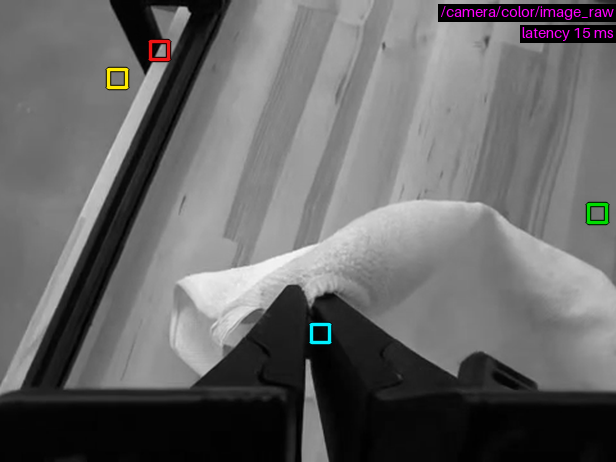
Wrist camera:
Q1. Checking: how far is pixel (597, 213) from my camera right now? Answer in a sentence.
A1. Pixel (597, 213) sits 30.7 cm from the camera.

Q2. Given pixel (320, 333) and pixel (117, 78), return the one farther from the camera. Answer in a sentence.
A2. As for pixel (320, 333) and pixel (117, 78), the farther away is pixel (117, 78).

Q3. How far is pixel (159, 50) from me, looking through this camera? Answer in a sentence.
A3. The picture puts pixel (159, 50) at a depth of 32.5 cm.

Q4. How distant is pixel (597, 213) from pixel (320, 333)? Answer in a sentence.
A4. Between pixel (320, 333) and pixel (597, 213), the distance is 30.0 cm.

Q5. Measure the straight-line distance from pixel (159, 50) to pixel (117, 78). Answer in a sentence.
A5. As the crow flies, pixel (159, 50) to pixel (117, 78) is 111.0 cm.

